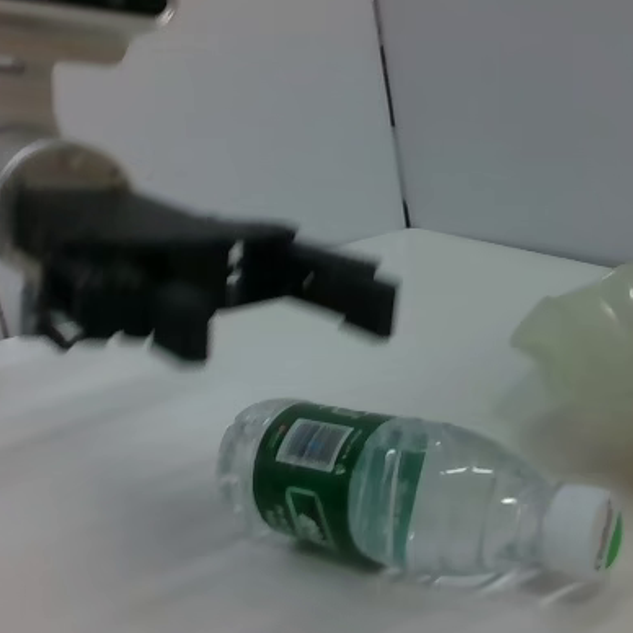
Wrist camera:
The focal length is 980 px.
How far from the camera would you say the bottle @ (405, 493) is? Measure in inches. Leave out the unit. 15.1
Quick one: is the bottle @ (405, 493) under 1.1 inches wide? No
